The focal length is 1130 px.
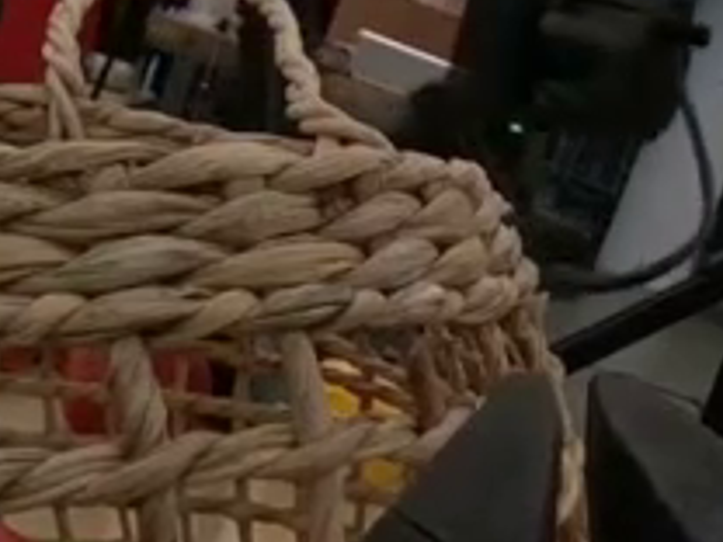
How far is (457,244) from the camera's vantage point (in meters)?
0.211

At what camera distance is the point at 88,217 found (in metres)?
0.172

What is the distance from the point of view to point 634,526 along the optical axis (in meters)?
0.086

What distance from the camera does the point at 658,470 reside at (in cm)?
8.2

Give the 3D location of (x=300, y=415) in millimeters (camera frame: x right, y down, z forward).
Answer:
(-9, 23, 180)

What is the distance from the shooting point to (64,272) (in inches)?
6.63

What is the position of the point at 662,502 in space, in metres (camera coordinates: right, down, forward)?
(0.022, 0.017, 0.079)

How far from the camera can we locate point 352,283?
7.44 inches

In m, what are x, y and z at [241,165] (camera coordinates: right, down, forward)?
(-0.019, -0.017, 0.187)

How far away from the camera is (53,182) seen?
0.571 feet

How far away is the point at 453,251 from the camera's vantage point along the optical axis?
0.210 metres

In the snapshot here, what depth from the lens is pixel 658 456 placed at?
0.085m

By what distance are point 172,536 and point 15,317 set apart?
0.126 ft
